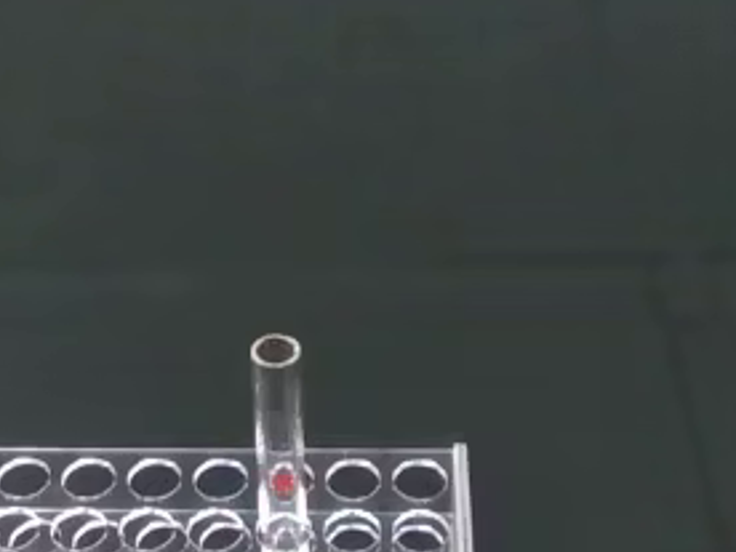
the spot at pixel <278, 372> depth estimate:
51.0 centimeters
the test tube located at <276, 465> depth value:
53.9 centimeters
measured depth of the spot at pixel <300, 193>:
83.9 centimeters
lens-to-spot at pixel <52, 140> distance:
87.7 centimeters
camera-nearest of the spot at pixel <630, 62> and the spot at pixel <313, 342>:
the spot at pixel <313, 342>
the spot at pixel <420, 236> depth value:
81.1 centimeters
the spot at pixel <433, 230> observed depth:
81.5 centimeters
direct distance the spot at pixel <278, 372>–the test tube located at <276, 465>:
4.4 centimeters
